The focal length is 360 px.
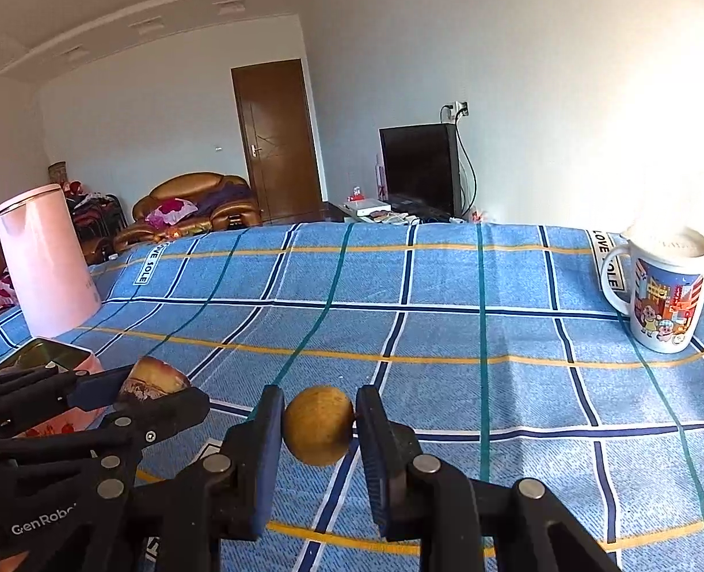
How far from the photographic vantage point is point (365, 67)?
2384mm

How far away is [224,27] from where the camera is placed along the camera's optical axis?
332.5 cm

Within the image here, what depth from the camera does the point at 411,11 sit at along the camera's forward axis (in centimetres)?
155.2

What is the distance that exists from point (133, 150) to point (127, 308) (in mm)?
4175

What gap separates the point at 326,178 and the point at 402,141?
2669 mm

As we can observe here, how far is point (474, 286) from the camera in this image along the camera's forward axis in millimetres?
344

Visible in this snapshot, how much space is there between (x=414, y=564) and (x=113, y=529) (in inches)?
5.28

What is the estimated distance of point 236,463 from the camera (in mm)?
73

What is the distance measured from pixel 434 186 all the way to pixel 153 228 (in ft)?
8.99

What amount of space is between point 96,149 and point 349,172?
3.13m

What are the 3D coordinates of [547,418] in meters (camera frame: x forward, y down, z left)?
(0.191, 0.082, -0.128)

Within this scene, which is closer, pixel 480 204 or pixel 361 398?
pixel 361 398

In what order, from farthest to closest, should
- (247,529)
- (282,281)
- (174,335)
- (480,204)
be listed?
(480,204) → (282,281) → (174,335) → (247,529)

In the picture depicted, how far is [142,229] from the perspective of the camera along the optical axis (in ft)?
9.98

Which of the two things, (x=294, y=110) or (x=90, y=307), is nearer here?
(x=90, y=307)

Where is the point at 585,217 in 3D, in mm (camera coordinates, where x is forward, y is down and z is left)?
(1020, -246, -817)

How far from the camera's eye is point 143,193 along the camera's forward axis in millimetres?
3691

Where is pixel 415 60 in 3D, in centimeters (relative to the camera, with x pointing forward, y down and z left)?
(173.1, -130.8, -39.6)

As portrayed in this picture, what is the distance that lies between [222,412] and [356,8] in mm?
2975

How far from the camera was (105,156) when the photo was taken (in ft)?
11.02

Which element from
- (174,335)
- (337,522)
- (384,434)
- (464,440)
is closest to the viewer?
(384,434)

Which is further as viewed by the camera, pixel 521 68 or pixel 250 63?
pixel 250 63

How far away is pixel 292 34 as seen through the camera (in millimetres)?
3630
